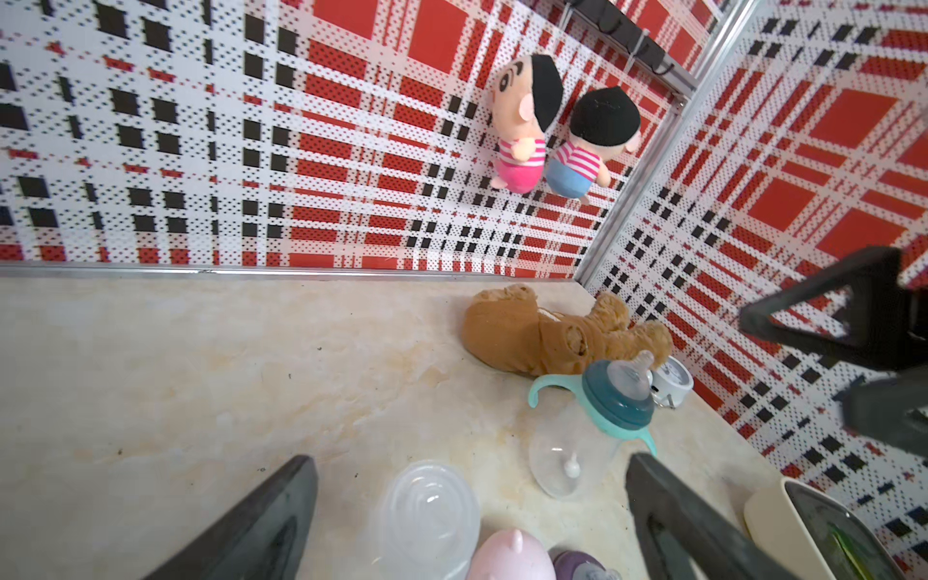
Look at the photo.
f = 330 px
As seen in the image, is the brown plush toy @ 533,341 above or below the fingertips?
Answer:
above
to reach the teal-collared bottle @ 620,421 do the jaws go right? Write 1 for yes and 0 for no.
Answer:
1
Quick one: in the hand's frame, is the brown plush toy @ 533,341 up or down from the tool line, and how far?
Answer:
0.171 meters down
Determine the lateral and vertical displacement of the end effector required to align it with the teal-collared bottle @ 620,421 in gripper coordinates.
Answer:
0.132 meters right, then 0.138 meters down
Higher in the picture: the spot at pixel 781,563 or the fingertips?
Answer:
the fingertips
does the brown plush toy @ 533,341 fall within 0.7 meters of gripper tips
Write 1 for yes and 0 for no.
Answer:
1
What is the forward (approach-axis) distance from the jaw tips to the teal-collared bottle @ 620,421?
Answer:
about 0.141 meters
